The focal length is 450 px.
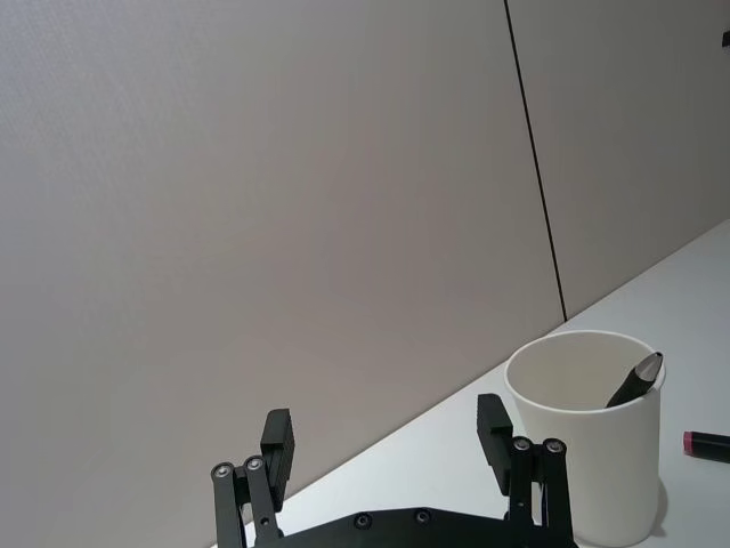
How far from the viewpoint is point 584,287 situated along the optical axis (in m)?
0.547

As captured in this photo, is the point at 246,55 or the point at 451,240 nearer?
the point at 246,55

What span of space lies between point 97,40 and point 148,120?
0.055 metres

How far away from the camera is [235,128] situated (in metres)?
0.336

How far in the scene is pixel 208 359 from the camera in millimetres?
347

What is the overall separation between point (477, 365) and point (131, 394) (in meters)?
0.331

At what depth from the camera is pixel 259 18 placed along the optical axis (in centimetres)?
33.4

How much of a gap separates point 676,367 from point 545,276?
15.6 cm

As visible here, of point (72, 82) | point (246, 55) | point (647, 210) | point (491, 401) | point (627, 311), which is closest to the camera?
point (491, 401)

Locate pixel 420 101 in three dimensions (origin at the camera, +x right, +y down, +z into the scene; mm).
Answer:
(49, -152, 408)

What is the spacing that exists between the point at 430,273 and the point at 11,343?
331mm

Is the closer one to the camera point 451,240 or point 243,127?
point 243,127

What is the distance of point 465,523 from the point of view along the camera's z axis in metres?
0.127

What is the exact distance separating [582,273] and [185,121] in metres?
0.463

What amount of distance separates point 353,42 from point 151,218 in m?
0.214

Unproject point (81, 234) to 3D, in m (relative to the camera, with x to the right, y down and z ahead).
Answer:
(-0.190, -0.022, 0.297)

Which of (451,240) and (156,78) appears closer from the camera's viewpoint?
(156,78)

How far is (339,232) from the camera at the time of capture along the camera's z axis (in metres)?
0.387

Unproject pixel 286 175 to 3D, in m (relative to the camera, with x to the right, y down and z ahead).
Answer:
(-0.064, -0.074, 0.359)

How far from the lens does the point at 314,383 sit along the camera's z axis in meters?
0.394

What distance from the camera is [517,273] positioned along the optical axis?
49.2cm

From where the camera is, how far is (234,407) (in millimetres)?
362

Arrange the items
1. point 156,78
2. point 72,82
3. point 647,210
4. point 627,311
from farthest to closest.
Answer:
point 647,210 → point 627,311 → point 156,78 → point 72,82
